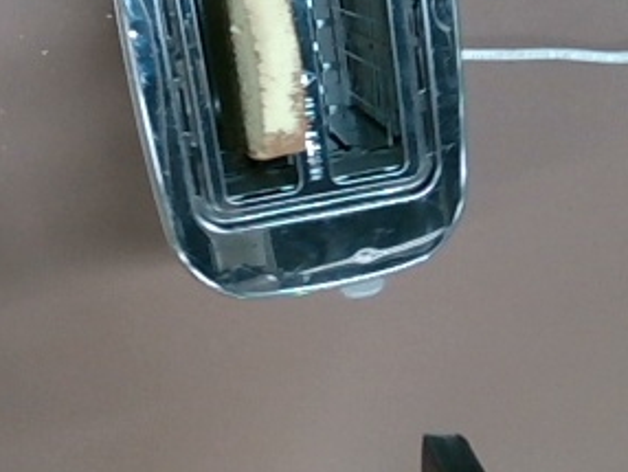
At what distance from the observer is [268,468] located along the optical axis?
0.666m

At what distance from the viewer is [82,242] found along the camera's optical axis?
58.1 centimetres

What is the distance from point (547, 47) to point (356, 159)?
23.7 centimetres

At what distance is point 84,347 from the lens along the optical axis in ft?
1.994

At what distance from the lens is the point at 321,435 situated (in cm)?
66.4

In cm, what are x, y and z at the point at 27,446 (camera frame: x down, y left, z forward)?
(15.5, 21.1, 62.5)

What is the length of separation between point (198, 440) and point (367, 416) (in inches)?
5.05

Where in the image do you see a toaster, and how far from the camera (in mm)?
(282, 246), 414 mm

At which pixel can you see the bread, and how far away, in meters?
[262, 42], 0.335 meters

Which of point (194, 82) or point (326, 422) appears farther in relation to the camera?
point (326, 422)

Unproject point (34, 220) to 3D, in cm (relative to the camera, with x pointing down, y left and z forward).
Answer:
(-1.0, 19.2, 57.1)

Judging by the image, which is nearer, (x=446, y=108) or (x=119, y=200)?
(x=446, y=108)

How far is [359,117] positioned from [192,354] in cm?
23.7

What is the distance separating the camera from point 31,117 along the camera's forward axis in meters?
0.546

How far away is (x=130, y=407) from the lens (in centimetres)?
62.9

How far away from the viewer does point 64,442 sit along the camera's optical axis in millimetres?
629

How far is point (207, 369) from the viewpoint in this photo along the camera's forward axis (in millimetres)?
630

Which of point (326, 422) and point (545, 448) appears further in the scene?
point (545, 448)

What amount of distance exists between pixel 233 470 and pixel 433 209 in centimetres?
32.5
